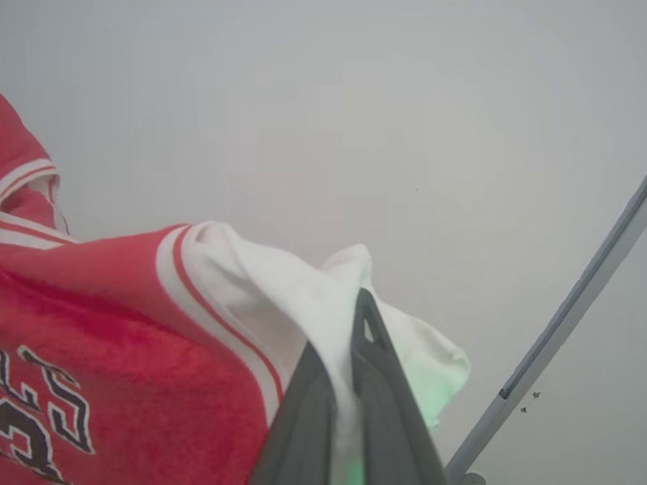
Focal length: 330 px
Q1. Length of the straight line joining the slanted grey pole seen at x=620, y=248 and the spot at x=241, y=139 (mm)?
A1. 493 mm

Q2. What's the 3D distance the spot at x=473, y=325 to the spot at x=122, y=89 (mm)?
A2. 573 mm

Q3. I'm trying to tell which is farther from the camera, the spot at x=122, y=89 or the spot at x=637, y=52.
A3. the spot at x=122, y=89

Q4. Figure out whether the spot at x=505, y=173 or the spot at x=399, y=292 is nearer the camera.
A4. the spot at x=505, y=173

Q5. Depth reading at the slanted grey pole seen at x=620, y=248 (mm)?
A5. 373 mm

